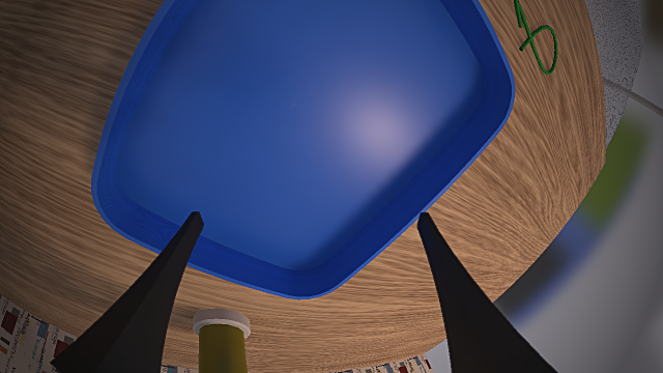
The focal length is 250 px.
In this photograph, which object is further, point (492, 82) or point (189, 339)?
point (189, 339)

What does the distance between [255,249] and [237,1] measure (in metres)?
0.223

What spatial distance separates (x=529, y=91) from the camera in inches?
8.93

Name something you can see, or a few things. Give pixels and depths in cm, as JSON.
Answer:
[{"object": "tray", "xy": [297, 131], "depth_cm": 18.7}]

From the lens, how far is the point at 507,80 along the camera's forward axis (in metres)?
0.168

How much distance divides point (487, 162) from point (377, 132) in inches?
6.75

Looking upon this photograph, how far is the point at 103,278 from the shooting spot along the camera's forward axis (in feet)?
0.707

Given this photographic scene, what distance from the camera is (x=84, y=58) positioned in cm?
10.2

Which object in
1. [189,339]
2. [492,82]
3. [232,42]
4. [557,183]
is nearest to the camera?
[232,42]

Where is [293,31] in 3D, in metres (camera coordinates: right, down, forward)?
(-0.026, -0.105, 0.145)

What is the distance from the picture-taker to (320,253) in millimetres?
273

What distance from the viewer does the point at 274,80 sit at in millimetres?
161

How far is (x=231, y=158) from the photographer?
7.26 inches

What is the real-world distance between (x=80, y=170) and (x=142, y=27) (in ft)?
0.467

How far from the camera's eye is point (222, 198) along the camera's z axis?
0.202 meters

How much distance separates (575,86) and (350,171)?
416mm

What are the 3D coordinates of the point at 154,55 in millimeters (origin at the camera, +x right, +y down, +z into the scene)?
(-112, -83, 114)
